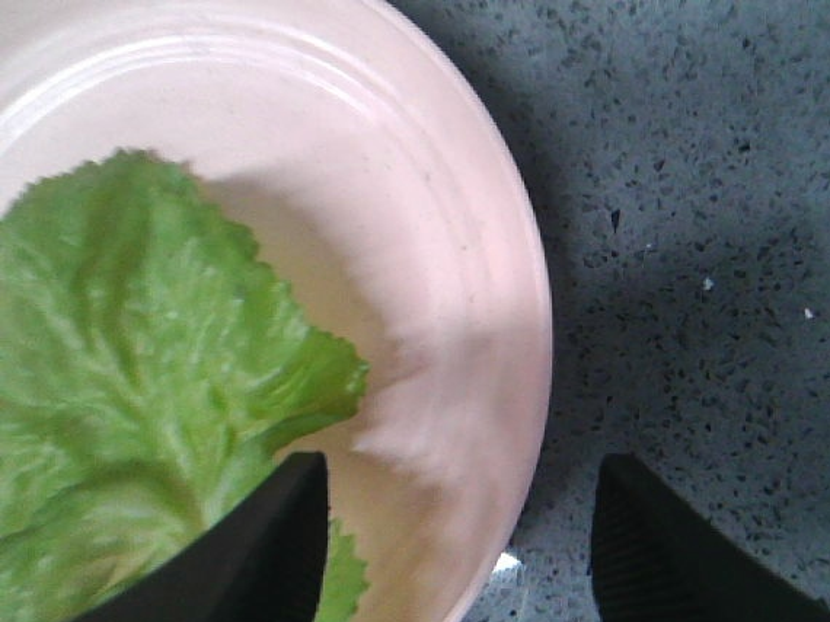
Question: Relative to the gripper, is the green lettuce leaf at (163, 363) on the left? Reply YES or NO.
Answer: YES

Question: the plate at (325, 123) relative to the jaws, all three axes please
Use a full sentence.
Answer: The hand-frame displacement from the fingertips to the plate at (325, 123) is 3.5 cm left, 5.3 cm up and 8.7 cm forward.

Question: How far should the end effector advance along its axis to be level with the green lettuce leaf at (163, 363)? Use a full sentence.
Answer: Along where the gripper points, the separation between its tips and the green lettuce leaf at (163, 363) is 5.7 cm.

